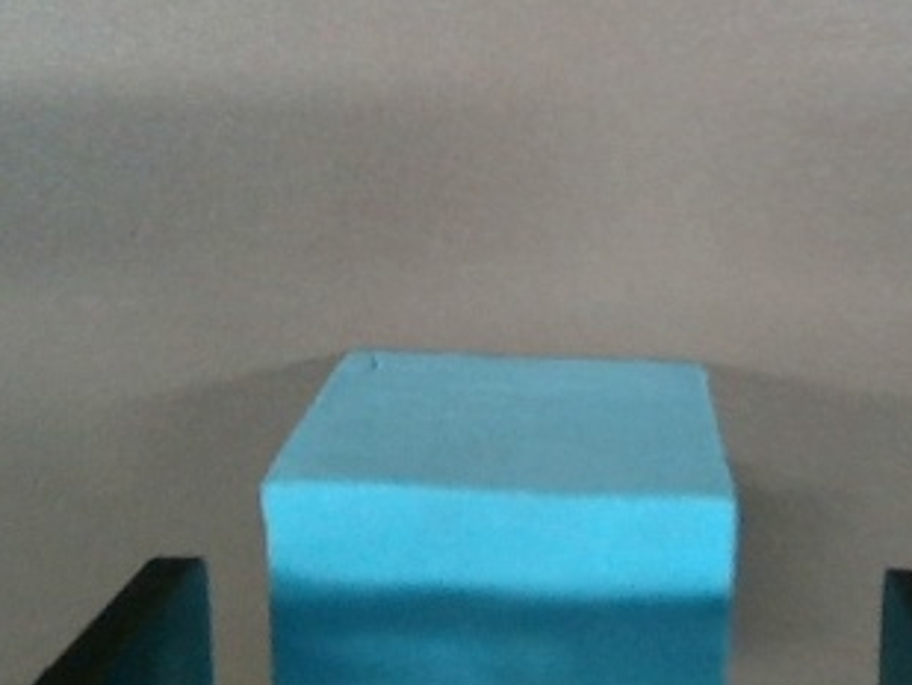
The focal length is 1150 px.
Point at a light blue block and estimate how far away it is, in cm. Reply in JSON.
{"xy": [503, 535], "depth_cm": 13.4}
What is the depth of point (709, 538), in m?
0.135
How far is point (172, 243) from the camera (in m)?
0.193
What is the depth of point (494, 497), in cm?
13.3
